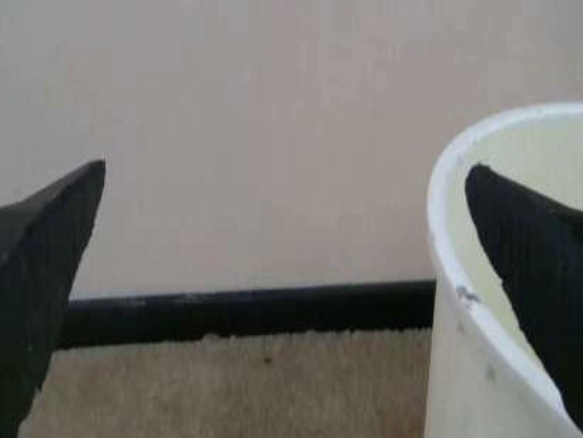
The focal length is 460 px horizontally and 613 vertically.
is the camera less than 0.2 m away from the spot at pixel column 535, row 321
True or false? True.
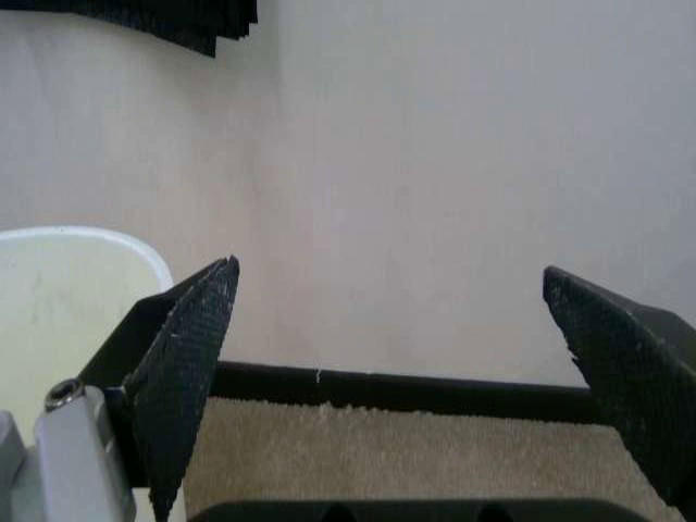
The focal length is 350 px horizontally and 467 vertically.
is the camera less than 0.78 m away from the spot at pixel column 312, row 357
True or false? True.
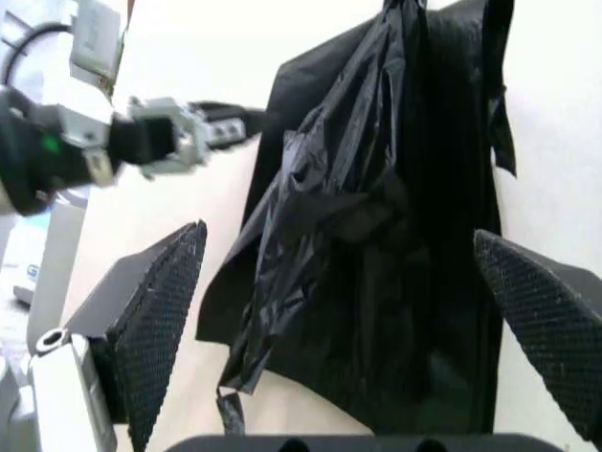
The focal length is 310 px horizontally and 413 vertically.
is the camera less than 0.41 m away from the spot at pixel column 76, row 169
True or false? True.
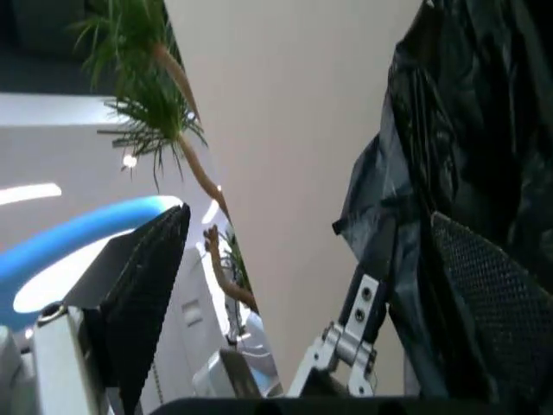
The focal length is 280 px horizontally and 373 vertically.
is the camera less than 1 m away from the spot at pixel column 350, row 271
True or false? True.
